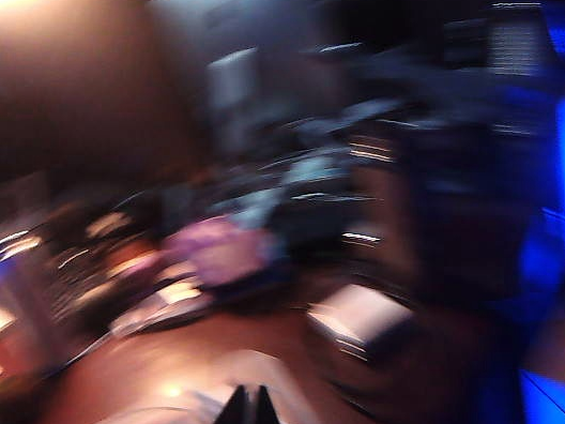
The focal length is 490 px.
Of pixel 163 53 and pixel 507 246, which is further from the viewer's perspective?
pixel 163 53

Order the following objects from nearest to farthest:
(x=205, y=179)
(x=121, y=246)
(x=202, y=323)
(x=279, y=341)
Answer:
(x=279, y=341)
(x=202, y=323)
(x=121, y=246)
(x=205, y=179)

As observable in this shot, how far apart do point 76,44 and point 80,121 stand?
6.52 inches

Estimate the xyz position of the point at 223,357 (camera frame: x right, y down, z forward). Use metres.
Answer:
(-0.076, 0.185, 0.628)

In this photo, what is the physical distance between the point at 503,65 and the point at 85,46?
84.7cm

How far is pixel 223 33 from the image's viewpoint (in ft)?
3.892

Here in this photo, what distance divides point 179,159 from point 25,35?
40.0cm

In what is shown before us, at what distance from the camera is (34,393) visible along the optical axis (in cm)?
64.2

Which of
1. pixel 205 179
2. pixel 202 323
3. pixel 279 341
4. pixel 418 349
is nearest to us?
pixel 418 349

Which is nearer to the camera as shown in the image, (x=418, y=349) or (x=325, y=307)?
(x=418, y=349)

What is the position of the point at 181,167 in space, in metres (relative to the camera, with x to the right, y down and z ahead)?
(-0.238, -0.105, 1.150)

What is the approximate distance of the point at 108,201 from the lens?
1.156 meters

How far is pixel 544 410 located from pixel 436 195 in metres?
0.248

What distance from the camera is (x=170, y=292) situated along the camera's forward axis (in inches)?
31.39

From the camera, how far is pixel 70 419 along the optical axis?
0.597 m

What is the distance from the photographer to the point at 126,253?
0.961 m

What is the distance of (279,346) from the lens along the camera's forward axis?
2.027ft

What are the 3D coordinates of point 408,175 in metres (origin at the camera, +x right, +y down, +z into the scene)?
(0.145, -0.042, 0.555)

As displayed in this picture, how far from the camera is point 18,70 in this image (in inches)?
42.15

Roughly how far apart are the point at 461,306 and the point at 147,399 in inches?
15.53

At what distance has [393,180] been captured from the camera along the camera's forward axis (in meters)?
0.566

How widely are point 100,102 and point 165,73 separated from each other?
0.160m

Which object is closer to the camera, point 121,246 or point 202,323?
point 202,323
